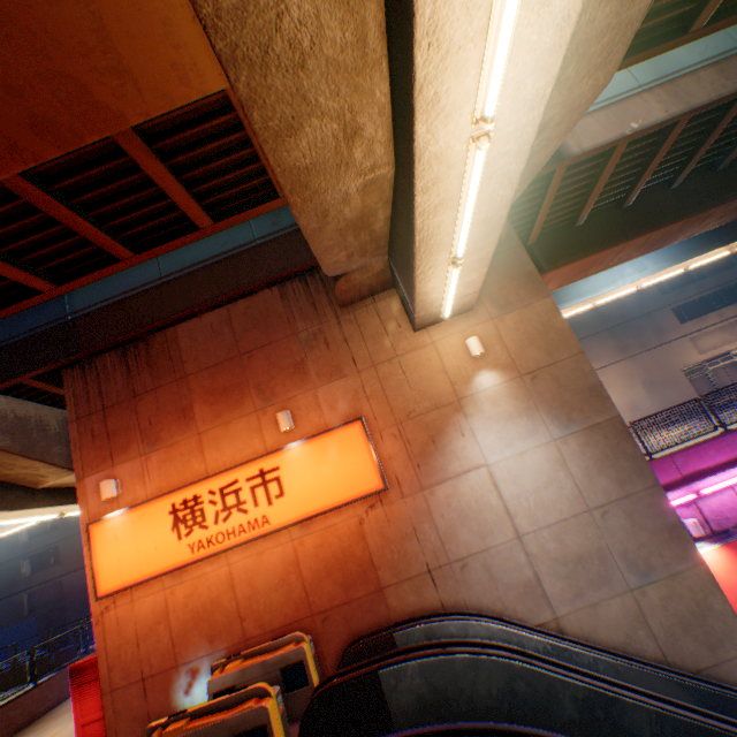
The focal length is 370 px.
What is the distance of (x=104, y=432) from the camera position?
9.18 metres

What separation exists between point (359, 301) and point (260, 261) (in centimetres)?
306

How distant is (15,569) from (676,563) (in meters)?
48.6

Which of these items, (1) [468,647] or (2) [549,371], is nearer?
(1) [468,647]

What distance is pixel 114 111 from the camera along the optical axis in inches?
150

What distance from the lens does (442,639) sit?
17.6ft

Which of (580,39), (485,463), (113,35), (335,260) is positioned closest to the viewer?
(113,35)

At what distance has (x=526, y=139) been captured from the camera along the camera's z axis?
422 cm

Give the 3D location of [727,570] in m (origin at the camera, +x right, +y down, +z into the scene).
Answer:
(10.02, 5.64, 10.29)

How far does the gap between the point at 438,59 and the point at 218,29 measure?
174cm

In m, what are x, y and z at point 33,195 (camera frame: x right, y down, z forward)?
(-5.10, -2.64, 5.61)

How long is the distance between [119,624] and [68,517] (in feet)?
117

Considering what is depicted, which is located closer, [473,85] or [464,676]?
[473,85]

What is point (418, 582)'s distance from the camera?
24.6 ft

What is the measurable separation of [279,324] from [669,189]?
46.3ft

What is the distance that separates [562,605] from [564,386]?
170 inches

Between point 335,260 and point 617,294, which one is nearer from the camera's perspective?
point 335,260

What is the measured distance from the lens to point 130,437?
29.7ft

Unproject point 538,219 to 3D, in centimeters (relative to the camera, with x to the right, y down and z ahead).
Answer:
(539, -474, 1170)

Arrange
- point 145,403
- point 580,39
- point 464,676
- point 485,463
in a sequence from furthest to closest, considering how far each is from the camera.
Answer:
point 145,403, point 485,463, point 464,676, point 580,39

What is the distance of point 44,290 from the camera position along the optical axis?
7574 mm

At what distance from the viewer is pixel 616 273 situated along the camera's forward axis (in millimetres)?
17844

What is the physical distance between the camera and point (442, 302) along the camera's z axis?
25.2ft
